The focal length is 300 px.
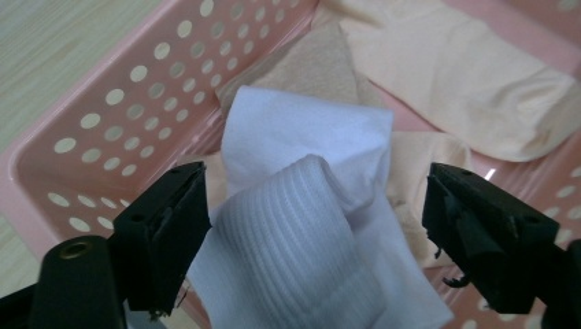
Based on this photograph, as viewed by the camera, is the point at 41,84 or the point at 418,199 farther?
the point at 41,84

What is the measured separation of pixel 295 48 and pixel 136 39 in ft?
0.312

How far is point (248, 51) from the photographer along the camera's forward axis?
0.193 meters

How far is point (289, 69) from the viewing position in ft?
0.600

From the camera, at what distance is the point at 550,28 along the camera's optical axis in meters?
0.202

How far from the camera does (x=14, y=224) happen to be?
0.111 meters

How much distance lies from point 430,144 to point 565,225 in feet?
0.245

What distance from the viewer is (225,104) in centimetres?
18.7

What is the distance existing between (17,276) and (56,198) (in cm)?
11.4

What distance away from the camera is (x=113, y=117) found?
14.3 cm

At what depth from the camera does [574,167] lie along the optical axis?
17.0 cm

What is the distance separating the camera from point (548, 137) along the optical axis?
17.9 cm

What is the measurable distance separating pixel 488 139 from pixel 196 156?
184 mm

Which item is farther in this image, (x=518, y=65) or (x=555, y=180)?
(x=518, y=65)

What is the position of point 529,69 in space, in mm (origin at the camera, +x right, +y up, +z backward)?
(158, 63, -195)

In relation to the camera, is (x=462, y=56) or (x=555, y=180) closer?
(x=555, y=180)

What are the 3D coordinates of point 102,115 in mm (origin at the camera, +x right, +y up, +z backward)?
(-87, 23, -137)
